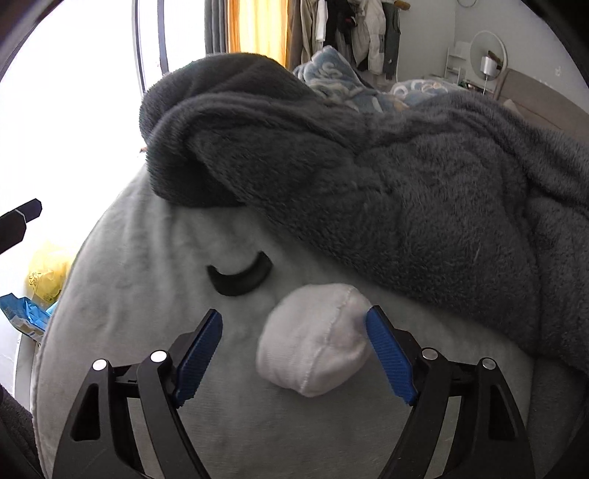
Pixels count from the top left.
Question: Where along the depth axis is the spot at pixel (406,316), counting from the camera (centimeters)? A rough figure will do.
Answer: Depth: 16cm.

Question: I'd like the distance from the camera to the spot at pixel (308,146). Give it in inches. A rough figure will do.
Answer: 7in from the camera.

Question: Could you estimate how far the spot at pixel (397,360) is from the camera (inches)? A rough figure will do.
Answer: Maybe 3in.

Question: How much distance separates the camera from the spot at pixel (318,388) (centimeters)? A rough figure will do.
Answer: Around 10cm.

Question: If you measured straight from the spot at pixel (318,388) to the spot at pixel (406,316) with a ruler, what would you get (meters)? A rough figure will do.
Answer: They're about 0.10m apart.

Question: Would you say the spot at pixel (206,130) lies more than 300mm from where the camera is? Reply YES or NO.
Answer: NO

